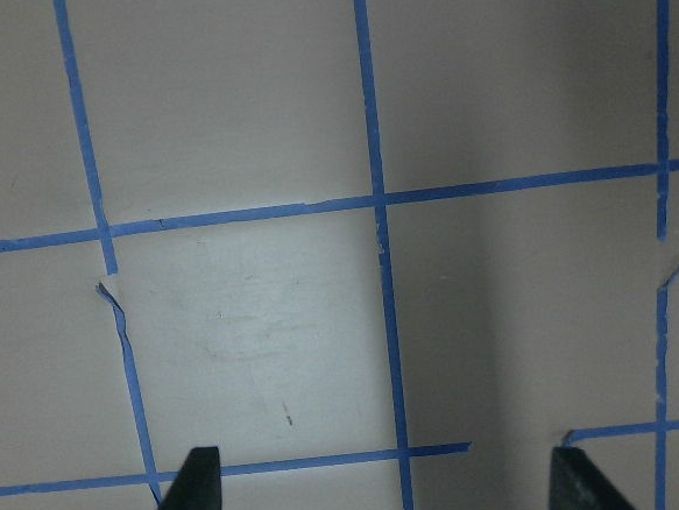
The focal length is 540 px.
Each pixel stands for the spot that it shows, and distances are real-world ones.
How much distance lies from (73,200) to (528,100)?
39.7cm

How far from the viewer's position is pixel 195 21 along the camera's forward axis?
0.442 metres

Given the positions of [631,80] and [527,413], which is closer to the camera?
[631,80]

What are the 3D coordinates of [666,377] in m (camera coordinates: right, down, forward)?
(0.302, 0.114, 0.494)

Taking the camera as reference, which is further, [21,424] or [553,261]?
[21,424]

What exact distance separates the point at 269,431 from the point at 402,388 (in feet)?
0.434

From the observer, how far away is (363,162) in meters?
0.462

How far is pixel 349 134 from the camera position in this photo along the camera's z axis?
45.7 cm

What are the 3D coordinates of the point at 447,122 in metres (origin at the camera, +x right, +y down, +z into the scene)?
(0.091, -0.111, 0.455)

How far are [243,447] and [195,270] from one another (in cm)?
17.7

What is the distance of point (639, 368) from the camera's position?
0.492 metres

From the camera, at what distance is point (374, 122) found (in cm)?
45.6

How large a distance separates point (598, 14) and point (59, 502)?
659 millimetres

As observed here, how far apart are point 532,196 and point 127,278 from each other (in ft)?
1.195

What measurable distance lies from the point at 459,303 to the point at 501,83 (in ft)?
0.627

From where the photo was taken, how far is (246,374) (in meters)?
0.498

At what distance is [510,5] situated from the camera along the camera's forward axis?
43.8 centimetres

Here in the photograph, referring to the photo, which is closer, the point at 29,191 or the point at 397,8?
the point at 397,8

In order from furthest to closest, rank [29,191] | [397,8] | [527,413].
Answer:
[527,413] → [29,191] → [397,8]

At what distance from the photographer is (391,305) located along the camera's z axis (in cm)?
48.5

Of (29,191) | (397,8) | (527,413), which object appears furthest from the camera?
(527,413)

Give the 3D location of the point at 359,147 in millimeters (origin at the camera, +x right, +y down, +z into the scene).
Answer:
(17, -92, 459)

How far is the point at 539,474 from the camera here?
20.19 inches
